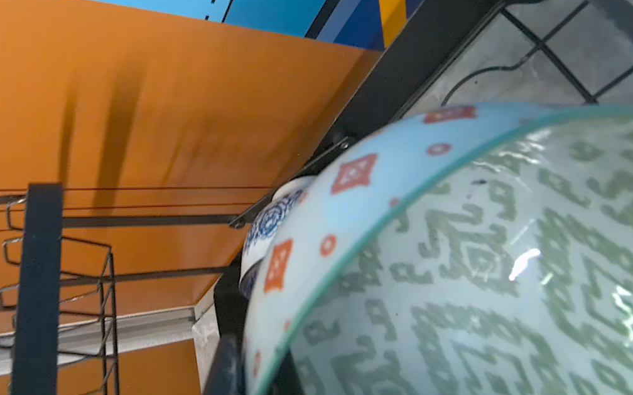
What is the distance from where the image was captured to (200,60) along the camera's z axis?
280 millimetres

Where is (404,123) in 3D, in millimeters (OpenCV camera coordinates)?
(17, -15, 89)

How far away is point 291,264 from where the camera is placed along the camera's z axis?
81 millimetres

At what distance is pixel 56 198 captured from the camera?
0.21 metres

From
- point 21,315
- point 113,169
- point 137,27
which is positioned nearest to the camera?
point 21,315

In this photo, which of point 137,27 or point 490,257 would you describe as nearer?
point 490,257

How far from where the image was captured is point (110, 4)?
0.22 metres

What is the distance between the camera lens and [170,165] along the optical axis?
378 mm

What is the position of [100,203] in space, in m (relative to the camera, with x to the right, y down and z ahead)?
(-0.212, 0.006, 0.395)

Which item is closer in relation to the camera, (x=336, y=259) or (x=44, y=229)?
(x=336, y=259)

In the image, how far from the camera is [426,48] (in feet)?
0.82

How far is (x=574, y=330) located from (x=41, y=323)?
0.20m

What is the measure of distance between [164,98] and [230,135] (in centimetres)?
8.0

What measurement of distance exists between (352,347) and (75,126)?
0.26 meters

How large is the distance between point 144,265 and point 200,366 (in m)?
0.24

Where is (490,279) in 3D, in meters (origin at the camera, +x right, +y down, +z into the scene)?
(0.050, 0.021, 0.141)

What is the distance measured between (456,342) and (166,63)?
229mm

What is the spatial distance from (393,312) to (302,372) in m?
0.03

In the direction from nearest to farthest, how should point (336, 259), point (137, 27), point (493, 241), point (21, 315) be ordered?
point (336, 259) < point (493, 241) < point (21, 315) < point (137, 27)

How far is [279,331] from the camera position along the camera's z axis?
74mm

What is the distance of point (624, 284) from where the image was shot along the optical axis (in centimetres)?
13.4

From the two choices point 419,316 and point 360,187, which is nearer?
point 360,187

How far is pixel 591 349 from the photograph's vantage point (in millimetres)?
142
